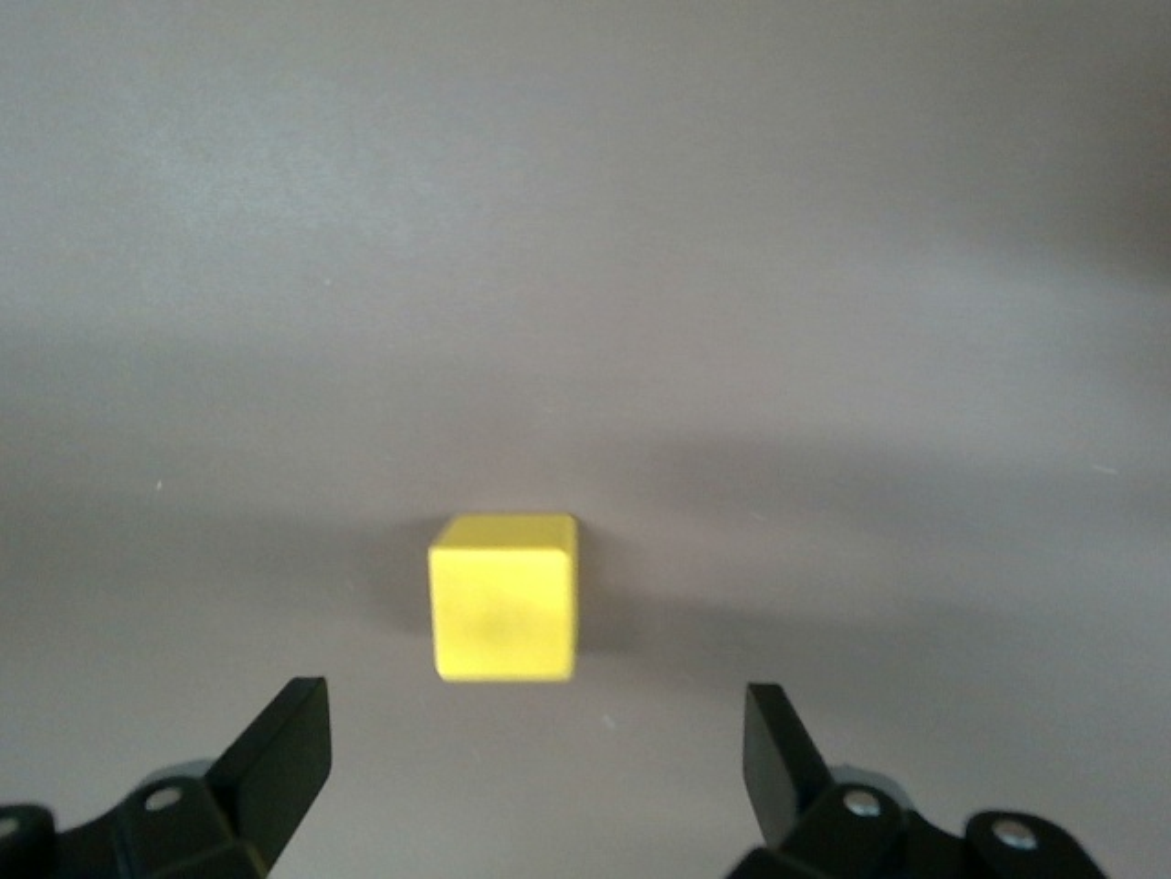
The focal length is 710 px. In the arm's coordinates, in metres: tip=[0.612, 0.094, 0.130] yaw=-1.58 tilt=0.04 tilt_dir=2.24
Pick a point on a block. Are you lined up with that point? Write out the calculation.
Block: at (504, 596)
Going straight down, the gripper lands at: (564, 579)
Gap right in the image ≈ -0.022 m
Gap up in the image ≈ -0.006 m
Image right, in the arm's axes = (cos(yaw), sin(yaw)) = (cos(-1.58), sin(-1.58)) = (-0.009, -1.000)
Image up, in the arm's axes = (-sin(yaw), cos(yaw)) = (1.000, -0.009)
Move = gap right × image right + gap up × image up = -0.022 × (-0.009, -1.000) + (-0.006) × (1.000, -0.009) = (-0.006, 0.022) m
New position = tip + move = (0.612, 0.094) + (-0.006, 0.022) = (0.606, 0.116) m
Length of the move = √((-0.006)² + 0.022²) = 0.023 m
Lined up (within 0.02 m)? 0.023 ≥ 0.02, so no
